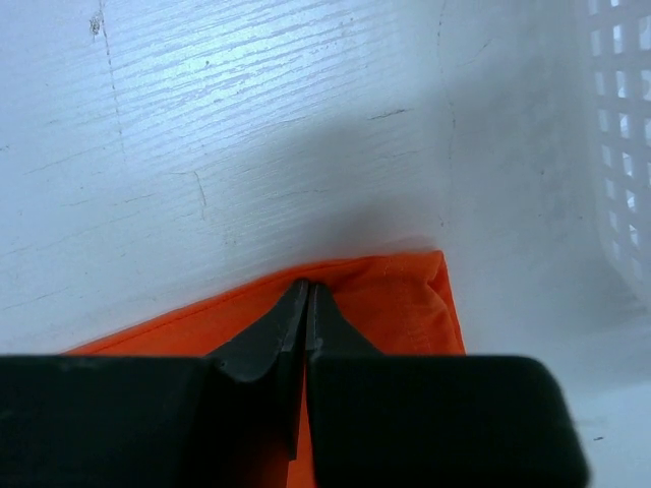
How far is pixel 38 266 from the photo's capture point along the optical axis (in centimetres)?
14.6

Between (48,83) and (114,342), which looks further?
(114,342)

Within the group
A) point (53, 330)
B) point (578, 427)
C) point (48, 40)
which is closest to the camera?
point (48, 40)

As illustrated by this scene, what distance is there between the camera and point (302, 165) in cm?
13.7

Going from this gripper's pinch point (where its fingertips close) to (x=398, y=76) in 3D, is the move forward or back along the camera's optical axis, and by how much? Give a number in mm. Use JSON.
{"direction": "back", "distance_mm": 20}

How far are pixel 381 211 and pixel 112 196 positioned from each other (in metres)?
0.095

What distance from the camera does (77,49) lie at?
0.124 metres

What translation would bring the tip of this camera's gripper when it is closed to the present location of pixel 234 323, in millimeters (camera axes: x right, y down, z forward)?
(-28, 11, 2)

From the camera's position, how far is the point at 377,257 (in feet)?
0.481

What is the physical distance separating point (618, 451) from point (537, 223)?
12.2cm

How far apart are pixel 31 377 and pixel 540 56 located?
15.4 centimetres

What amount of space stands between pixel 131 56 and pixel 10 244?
0.267 ft

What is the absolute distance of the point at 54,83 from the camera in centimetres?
12.7

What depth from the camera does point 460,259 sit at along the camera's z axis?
0.149 meters

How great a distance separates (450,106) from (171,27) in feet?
0.304

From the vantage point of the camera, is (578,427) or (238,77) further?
(578,427)

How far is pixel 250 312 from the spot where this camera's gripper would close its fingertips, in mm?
23

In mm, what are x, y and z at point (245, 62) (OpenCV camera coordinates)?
(-26, -60, 127)

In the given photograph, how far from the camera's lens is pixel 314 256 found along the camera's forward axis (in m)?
0.147

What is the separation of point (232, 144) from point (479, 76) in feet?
0.279

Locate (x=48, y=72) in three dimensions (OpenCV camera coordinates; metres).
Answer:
(-0.089, -0.057, 0.126)

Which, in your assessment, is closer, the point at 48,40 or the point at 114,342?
the point at 48,40

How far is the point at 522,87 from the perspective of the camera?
131 mm

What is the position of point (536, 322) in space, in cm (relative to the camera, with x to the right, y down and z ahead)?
(8.4, 2.9, 15.8)

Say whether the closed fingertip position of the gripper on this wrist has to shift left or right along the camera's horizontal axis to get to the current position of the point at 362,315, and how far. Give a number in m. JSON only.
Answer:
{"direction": "right", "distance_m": 0.020}

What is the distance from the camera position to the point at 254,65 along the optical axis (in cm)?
12.7

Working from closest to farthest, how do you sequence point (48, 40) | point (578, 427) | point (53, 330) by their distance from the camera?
point (48, 40) → point (53, 330) → point (578, 427)
